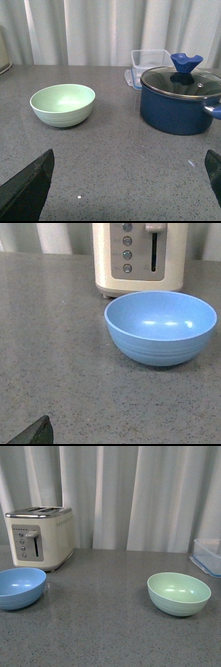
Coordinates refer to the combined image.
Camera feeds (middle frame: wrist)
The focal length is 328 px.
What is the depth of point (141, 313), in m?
0.451
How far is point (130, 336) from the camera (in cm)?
34.7
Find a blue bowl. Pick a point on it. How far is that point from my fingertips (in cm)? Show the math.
Where the fingertips would meet: at (183, 428), depth: about 10.2 cm
Blue bowl: at (161, 326), depth: about 45.4 cm
Forward = object depth - fingertip depth = 45.4 - 10.2 = 35.2 cm
Right of the fingertips: about 0.0 cm
Down from the fingertips: about -6.7 cm
Straight-line distance = sqrt(forward^2 + right^2 + down^2) = sqrt(35.2^2 + 0.0^2 + (-6.7)^2) = 35.8 cm
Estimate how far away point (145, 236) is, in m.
0.487
